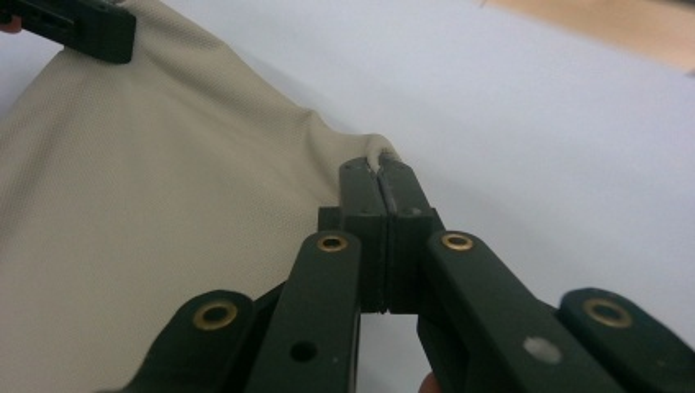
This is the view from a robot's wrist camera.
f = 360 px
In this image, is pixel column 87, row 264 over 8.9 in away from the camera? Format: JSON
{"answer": false}
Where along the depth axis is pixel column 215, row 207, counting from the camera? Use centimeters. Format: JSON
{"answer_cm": 15.0}
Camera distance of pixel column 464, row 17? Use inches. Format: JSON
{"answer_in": 9.8}
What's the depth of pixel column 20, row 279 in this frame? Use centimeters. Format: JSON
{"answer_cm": 14.6}
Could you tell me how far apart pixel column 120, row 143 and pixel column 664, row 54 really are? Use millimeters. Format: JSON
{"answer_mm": 340}
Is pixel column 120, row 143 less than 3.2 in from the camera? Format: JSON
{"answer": false}
